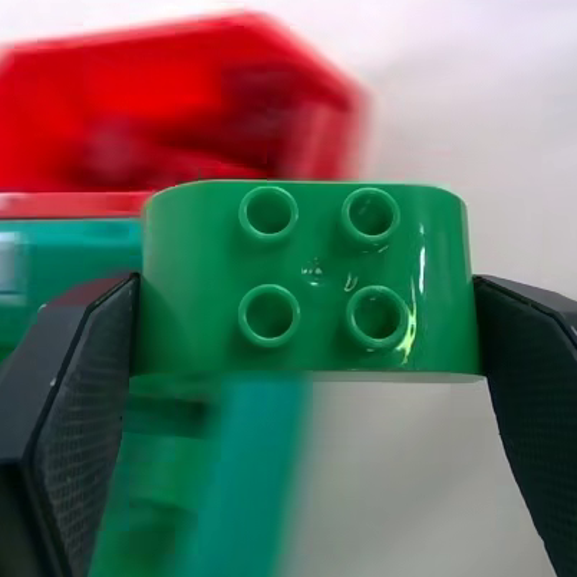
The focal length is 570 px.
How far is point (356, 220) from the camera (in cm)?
9.3
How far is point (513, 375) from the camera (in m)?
0.088
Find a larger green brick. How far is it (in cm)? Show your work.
Location: (312, 280)
Edges: (142, 276), (471, 281)
Size in the image = sqrt((471 - 142)^2 + (281 - 276)^2) = 329 px
Actual size: about 5.6 cm
Distance = focal length * actual size / size in the image = 570 * 5.6 / 329 = 9.7 cm
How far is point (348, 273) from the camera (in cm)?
9.0
